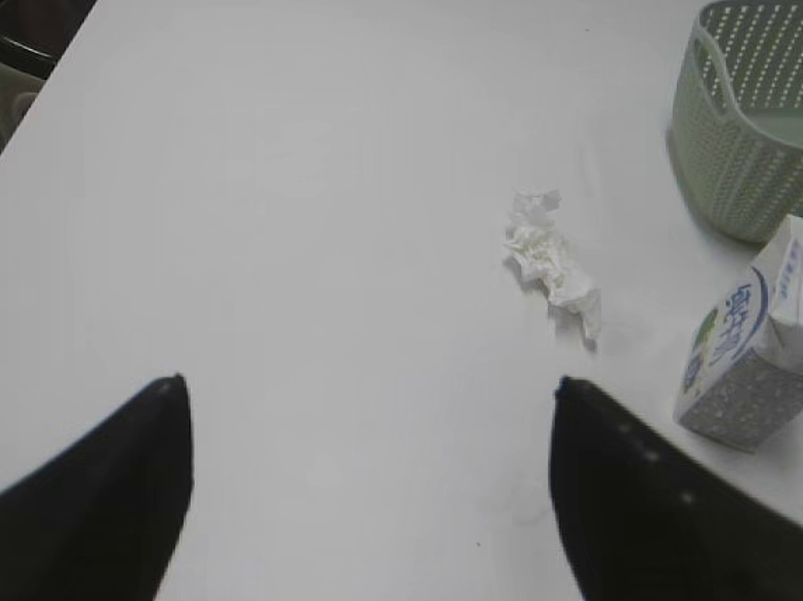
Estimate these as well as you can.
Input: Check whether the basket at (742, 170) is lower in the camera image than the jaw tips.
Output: no
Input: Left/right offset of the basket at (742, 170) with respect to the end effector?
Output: 0.214 meters to the right
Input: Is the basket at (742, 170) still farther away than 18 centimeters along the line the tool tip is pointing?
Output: yes
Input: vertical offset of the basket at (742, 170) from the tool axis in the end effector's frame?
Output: 0.026 meters down
